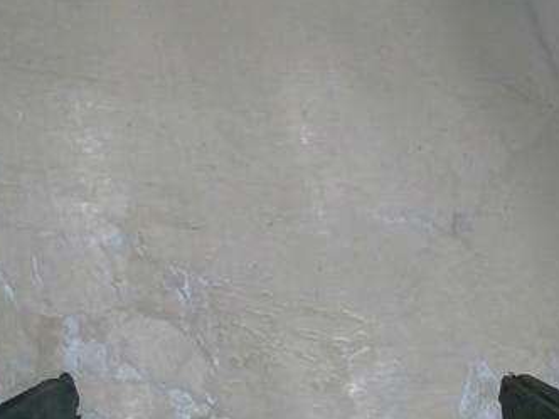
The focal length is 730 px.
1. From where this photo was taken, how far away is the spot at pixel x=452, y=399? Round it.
0.30 meters from the camera.
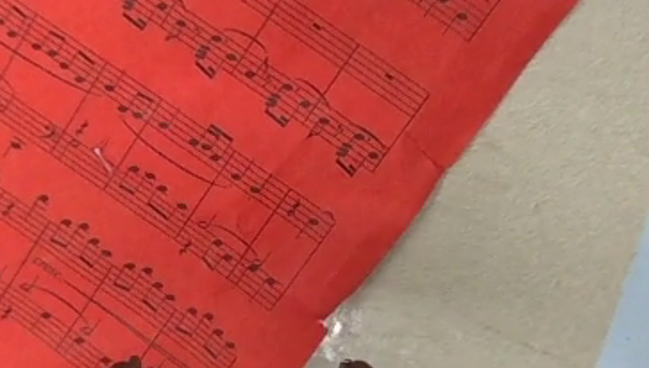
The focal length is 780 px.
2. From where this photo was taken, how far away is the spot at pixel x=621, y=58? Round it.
0.19 meters from the camera.
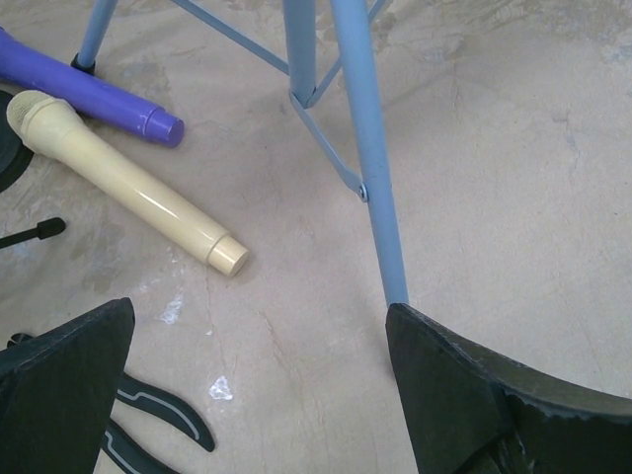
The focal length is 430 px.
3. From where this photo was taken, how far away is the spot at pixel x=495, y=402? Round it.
0.08 meters from the camera.
